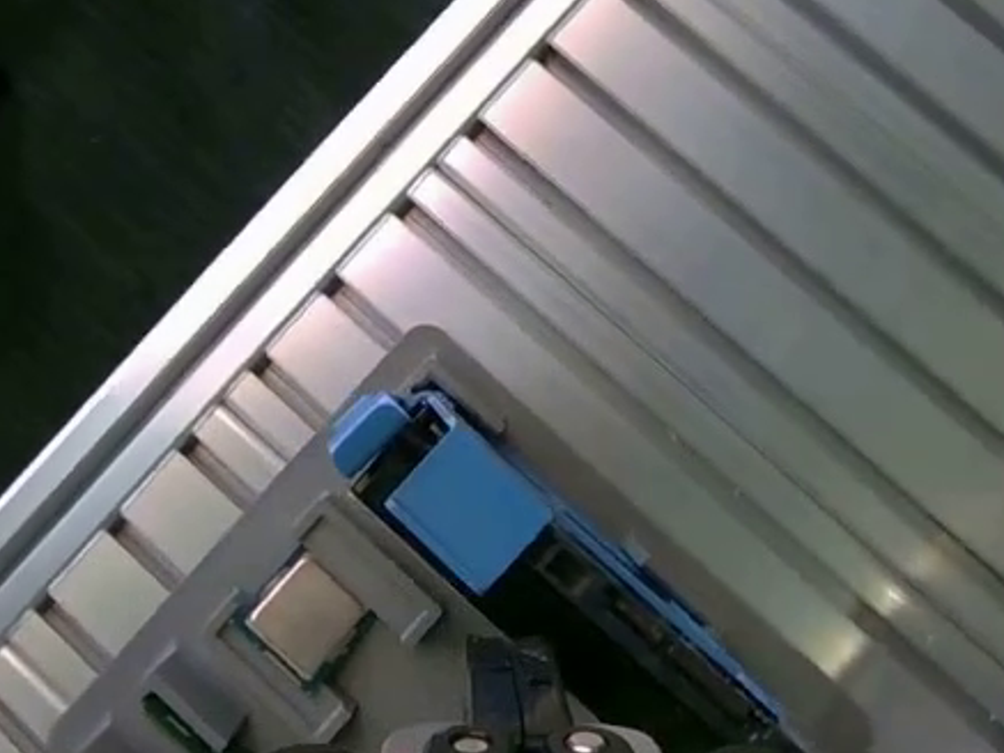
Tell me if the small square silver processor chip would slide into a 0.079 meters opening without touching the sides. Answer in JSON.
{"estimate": true}
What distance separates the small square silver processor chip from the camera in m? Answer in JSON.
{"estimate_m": 0.312}
